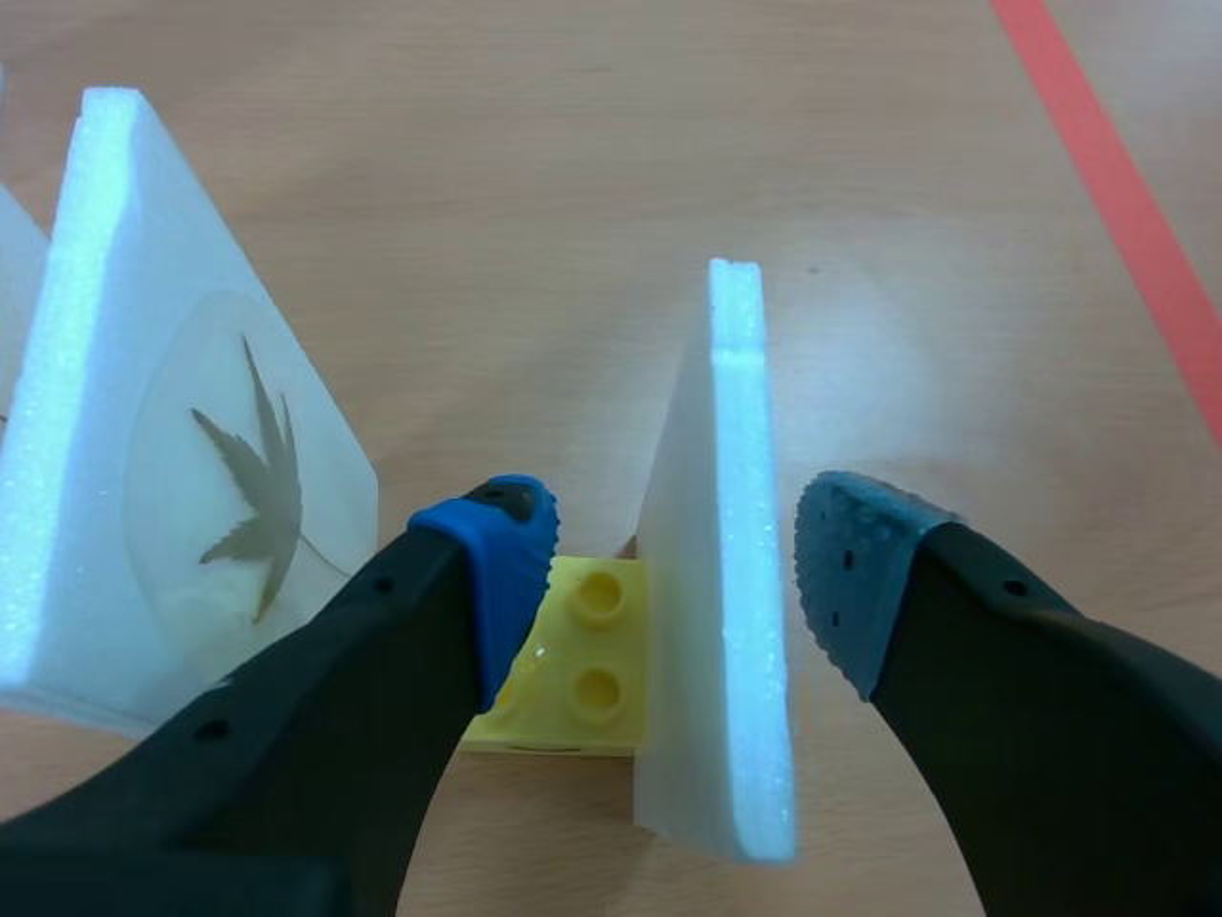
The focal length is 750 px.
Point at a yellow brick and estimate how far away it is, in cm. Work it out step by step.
Position in the image: (569, 698)
Edges: (552, 751), (557, 556)
Size in pixels = sqrt((557 - 552)^2 + (751 - 556)^2) = 195 px
Physical size ≈ 3.3 cm
Distance = focal length * physical size / size in pixels = 750 * 3.3 / 195 = 12.7 cm
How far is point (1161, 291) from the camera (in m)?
0.20
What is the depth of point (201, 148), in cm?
18.6
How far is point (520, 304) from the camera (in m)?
0.18
